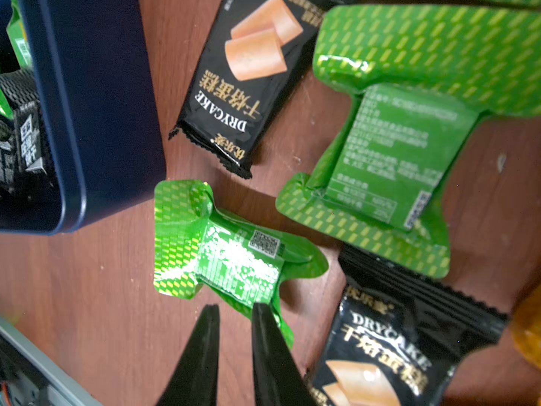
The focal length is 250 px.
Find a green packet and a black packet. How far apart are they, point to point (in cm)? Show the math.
Green packet: at (433, 69), depth: about 7.7 cm
Black packet: at (228, 112), depth: about 10.8 cm
Difference in the image plane: about 6.5 cm
Depth difference = 10.8 - 7.7 = 3.1 cm
Total distance = sqrt(difference in the image plane^2 + depth difference^2) = sqrt(6.5^2 + 3.1^2) = 7.2 cm
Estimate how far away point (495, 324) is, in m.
0.082
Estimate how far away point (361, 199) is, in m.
0.090
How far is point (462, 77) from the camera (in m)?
0.075
